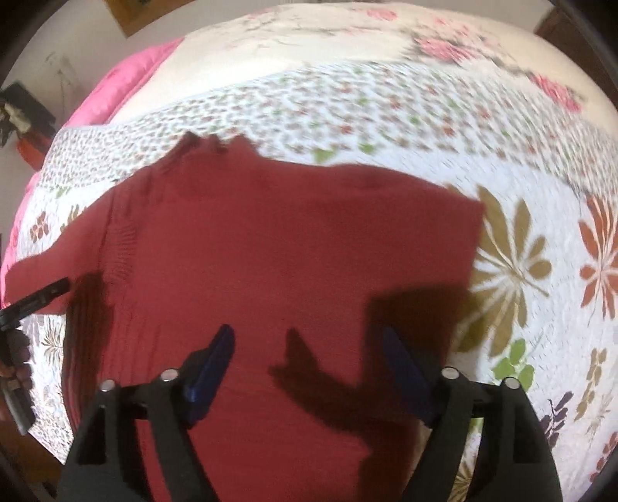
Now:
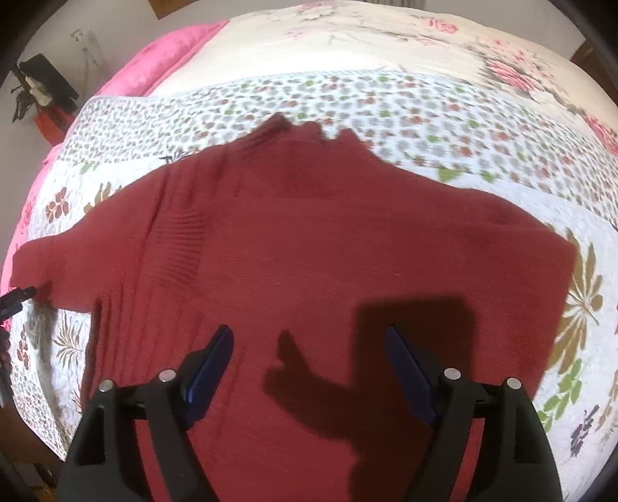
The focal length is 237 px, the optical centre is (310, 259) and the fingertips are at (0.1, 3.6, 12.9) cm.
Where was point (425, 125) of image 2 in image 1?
[310, 114]
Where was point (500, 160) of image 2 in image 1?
[386, 129]
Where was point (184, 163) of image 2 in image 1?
[125, 184]
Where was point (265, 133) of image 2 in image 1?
[179, 151]
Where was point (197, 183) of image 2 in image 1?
[133, 199]
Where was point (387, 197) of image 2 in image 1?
[261, 187]
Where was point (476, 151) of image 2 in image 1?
[358, 127]
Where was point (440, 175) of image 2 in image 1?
[317, 157]
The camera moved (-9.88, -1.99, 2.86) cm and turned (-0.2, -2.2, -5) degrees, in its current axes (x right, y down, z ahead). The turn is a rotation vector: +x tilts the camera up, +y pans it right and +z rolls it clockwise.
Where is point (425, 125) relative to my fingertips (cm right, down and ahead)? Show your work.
Same point in image 1: (310, 114)
Lens distortion: too large to triangulate
Depth ≈ 19.9 cm
Right of the camera ≈ 12.1 cm
Down from the camera ≈ -14.2 cm
From the fingertips = (right, down, depth) - fingertips = (12.1, -14.2, 19.9) - (0.1, 3.6, 12.9) = (12.0, -17.8, 7.0) cm
Would closing now pinch that exact spot? no
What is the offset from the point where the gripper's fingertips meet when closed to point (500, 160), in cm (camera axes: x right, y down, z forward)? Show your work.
Same point in image 1: (386, 129)
Lens distortion: too large to triangulate
Depth ≈ 16.4 cm
Right of the camera ≈ 19.2 cm
Down from the camera ≈ -10.0 cm
From the fingertips = (right, down, depth) - fingertips = (19.2, -10.0, 16.4) - (0.1, 3.6, 12.9) = (19.1, -13.6, 3.5) cm
Would closing now pinch that exact spot? no
